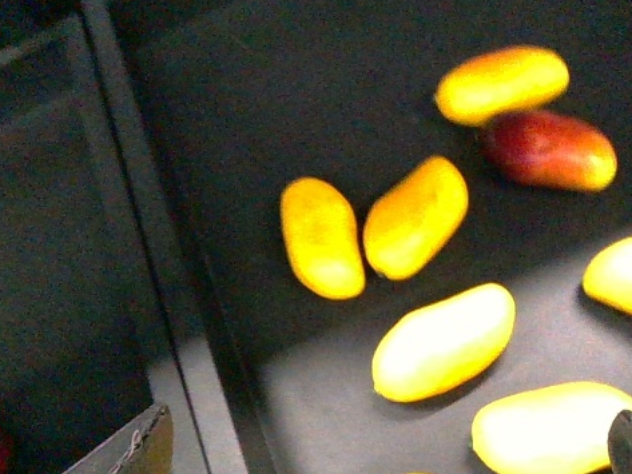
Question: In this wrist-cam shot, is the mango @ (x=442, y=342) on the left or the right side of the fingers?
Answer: Right.

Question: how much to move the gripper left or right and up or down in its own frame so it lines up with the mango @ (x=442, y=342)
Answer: Right by 6.1 centimeters and down by 14.7 centimeters.

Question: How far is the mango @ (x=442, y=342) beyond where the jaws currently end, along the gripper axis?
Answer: About 24.7 centimeters.

